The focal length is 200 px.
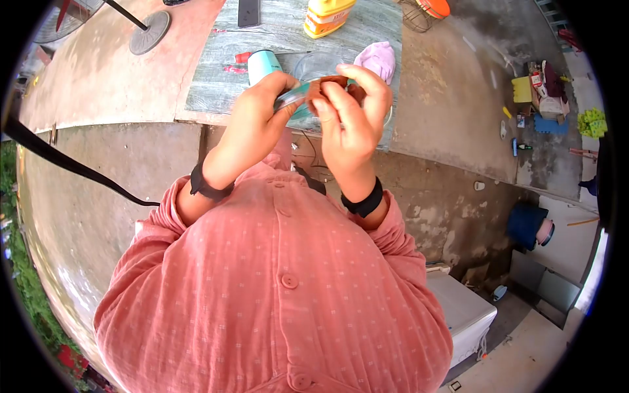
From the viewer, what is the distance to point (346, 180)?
23.8 centimetres

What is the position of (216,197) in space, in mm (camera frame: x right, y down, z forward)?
(-112, 16, 233)

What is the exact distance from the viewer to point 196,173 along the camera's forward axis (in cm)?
21.6

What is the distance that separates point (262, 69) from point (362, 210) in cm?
41.0

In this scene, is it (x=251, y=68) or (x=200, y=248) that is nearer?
(x=200, y=248)

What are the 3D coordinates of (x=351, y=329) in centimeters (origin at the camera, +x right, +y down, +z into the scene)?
(3.9, 12.6, 13.8)

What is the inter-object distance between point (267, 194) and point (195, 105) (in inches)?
18.11

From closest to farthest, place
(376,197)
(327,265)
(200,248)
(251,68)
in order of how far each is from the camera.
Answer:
1. (200,248)
2. (327,265)
3. (376,197)
4. (251,68)

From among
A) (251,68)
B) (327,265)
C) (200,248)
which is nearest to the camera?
(200,248)

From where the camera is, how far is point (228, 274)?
0.500 feet

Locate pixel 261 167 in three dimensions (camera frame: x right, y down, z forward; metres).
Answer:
(-0.105, -0.037, 0.464)

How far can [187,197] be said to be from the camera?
23.3 cm

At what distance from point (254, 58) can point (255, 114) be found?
1.266ft

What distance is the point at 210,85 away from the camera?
1.721 feet

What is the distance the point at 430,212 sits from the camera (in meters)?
1.470

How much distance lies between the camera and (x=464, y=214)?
161.2 centimetres

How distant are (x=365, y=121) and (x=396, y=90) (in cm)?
57.8

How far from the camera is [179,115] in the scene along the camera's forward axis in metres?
0.990

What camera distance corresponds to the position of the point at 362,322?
0.146 metres

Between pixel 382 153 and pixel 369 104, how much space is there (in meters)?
1.334

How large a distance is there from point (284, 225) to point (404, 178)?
1.471 meters
